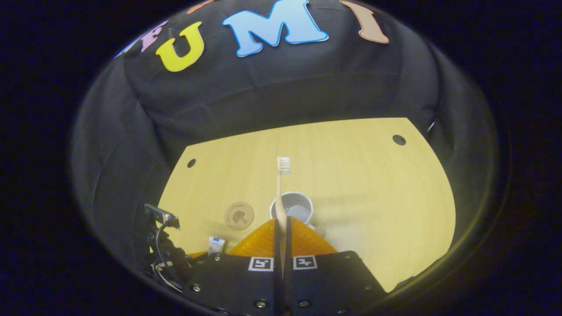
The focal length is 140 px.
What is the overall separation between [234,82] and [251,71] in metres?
0.10

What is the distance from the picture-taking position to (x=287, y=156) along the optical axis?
1.587 ft

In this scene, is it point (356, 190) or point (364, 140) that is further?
point (364, 140)

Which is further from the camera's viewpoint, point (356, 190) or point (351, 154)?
point (351, 154)

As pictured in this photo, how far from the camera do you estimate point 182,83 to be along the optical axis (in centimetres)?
46.5

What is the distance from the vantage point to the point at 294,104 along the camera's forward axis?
0.57 meters

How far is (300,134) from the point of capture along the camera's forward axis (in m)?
0.55

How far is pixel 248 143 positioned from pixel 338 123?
0.40m

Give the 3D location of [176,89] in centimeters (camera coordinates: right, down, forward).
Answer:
(-55.3, -42.6, 48.6)

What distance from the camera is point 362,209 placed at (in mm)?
296

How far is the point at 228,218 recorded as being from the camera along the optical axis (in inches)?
14.45

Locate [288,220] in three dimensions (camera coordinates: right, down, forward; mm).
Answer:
(7, 72, 140)

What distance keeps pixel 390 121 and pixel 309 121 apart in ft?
1.29

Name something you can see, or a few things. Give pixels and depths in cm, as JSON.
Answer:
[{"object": "desktop", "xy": [373, 197], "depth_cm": 30.5}, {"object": "coaster", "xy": [239, 215], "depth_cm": 36.9}, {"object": "pale toothbrush", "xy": [280, 207], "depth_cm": 16.4}]

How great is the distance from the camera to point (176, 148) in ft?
2.40

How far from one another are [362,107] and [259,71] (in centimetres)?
49.0

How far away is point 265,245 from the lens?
92mm
